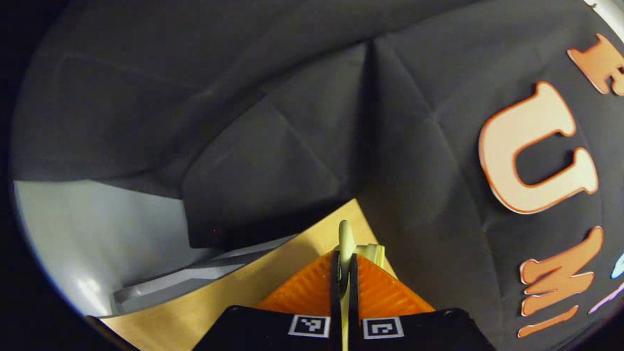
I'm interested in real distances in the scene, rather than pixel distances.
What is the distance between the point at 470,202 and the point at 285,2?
67.6 centimetres

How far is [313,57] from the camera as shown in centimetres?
50.0

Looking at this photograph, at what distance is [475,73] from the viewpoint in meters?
0.42

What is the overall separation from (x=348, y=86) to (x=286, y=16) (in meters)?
0.31

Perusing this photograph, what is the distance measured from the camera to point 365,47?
518 mm

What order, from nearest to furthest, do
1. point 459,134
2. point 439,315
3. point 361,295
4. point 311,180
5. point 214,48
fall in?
point 439,315
point 361,295
point 214,48
point 459,134
point 311,180

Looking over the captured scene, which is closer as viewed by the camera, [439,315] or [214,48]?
[439,315]

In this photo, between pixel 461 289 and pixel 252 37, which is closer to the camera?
pixel 252 37

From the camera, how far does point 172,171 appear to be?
0.75 metres

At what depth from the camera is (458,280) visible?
0.54m

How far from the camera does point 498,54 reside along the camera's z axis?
36.2cm

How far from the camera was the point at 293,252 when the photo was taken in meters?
0.37

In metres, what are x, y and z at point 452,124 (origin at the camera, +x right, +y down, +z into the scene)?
(0.357, -0.144, 0.485)

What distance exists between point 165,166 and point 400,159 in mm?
792

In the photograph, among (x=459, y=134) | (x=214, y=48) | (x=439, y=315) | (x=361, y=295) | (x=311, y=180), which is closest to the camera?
(x=439, y=315)

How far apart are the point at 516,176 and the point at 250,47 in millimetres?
713

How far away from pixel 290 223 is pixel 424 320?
2.521 ft

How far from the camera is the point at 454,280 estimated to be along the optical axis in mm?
545

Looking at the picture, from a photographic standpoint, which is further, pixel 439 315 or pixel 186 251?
pixel 186 251

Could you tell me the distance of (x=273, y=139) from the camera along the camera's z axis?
68.6cm

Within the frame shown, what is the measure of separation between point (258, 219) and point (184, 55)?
0.66 meters

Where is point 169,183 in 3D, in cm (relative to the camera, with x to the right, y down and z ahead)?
(-58.8, 5.0, 79.8)

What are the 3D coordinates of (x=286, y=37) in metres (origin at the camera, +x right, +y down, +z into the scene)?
(-0.063, -0.314, 0.381)
